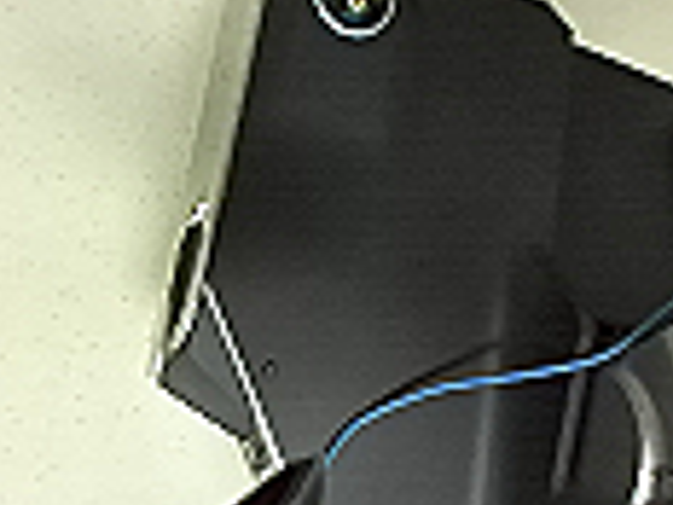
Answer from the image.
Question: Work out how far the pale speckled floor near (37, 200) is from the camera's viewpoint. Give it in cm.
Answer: 57.9 cm

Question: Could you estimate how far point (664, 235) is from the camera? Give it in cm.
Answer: 42.9 cm

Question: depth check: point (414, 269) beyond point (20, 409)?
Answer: no

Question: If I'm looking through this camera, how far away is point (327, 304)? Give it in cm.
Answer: 31.0 cm

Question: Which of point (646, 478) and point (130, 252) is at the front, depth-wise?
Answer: point (646, 478)

